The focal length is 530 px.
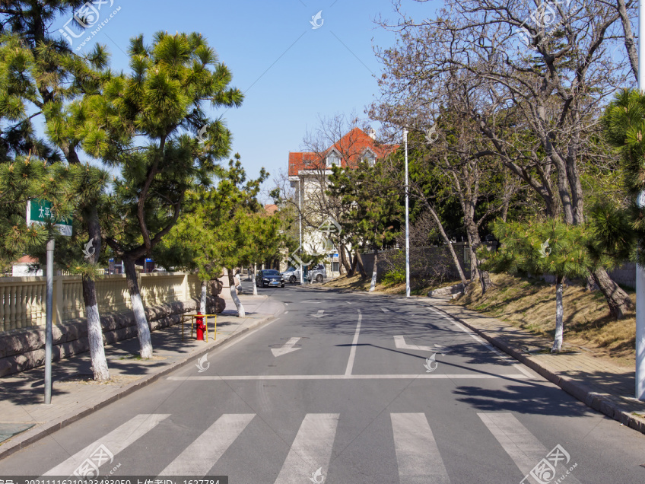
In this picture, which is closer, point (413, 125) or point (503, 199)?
point (413, 125)

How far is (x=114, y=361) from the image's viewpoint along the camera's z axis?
11353mm

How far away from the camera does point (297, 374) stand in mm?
10449

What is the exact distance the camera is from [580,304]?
51.3 ft

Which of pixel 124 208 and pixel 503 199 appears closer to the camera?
pixel 124 208

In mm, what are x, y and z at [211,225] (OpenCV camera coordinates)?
(-4035, -591, 19285)

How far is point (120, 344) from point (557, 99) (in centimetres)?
1513

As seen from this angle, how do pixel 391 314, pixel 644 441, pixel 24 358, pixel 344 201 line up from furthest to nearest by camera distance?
pixel 344 201, pixel 391 314, pixel 24 358, pixel 644 441

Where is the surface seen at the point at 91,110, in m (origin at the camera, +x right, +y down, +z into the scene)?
(-3.74, -2.12, 8.63)

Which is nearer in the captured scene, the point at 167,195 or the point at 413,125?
the point at 167,195

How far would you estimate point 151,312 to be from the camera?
665 inches

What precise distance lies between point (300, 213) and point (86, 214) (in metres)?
36.2

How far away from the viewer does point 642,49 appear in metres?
8.01

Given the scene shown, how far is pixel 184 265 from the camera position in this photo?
13878 mm

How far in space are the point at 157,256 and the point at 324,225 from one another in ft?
109

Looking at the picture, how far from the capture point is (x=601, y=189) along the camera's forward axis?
13.4 m

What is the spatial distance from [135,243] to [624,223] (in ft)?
31.1

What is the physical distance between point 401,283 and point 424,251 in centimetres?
490

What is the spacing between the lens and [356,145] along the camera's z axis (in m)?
54.5

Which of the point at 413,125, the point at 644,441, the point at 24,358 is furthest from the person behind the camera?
the point at 413,125

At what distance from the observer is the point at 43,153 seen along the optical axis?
373 inches

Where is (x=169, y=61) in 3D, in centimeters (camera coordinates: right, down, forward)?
(-255, -302, 892)

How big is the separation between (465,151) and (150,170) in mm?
10829
